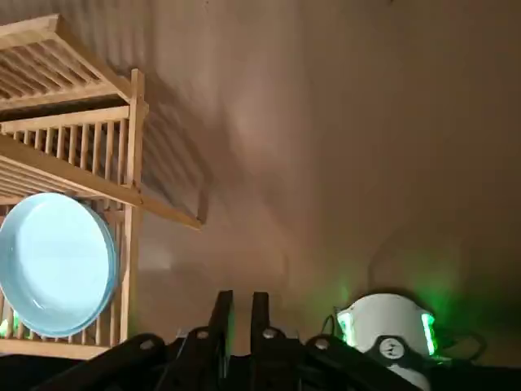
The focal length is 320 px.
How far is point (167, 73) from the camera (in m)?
0.458
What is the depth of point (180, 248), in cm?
66.1
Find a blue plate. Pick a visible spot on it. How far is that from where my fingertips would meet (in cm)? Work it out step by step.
Where the fingertips would meet: at (244, 307), depth ≈ 15.6 cm
Blue plate: at (59, 257), depth ≈ 44.2 cm
Ahead = object depth - fingertip depth = 44.2 - 15.6 = 28.6 cm
Right of the fingertips ≈ -27.8 cm
Down from the fingertips ≈ 3.0 cm
Distance = sqrt(ahead^2 + right^2 + down^2) = sqrt(28.6^2 + (-27.8)^2 + 3.0^2) = 40.0 cm
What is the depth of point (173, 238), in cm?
64.7
